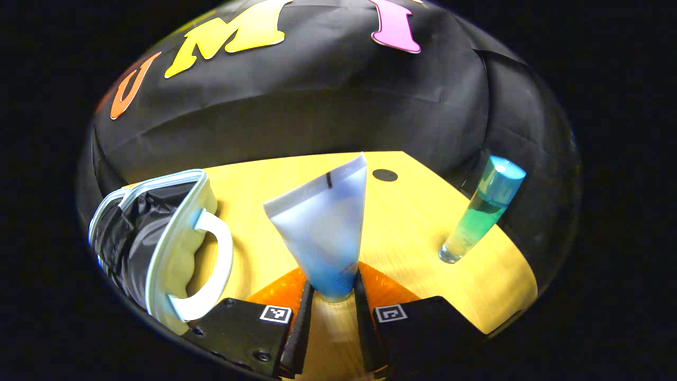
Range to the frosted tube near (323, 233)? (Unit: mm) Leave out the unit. 65
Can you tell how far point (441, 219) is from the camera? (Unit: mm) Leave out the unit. 222
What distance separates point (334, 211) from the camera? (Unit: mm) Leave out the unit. 63
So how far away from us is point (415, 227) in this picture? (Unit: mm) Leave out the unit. 210
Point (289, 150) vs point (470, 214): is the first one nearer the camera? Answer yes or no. No
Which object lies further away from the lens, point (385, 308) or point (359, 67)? point (359, 67)
